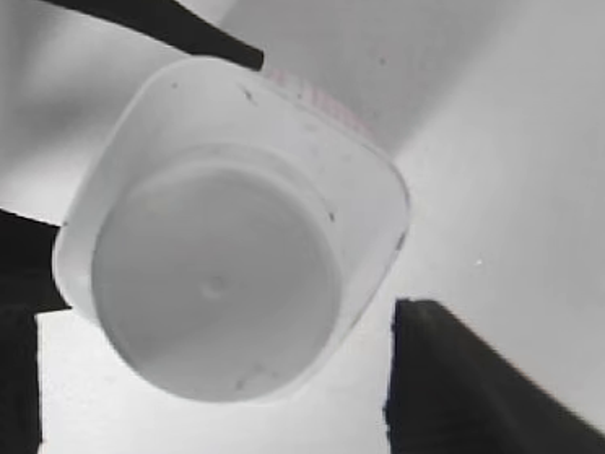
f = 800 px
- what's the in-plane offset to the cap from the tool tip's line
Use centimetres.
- right 0.0cm, then up 1.2cm
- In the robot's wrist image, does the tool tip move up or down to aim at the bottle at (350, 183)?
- up
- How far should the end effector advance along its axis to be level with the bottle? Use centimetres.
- 3.0cm
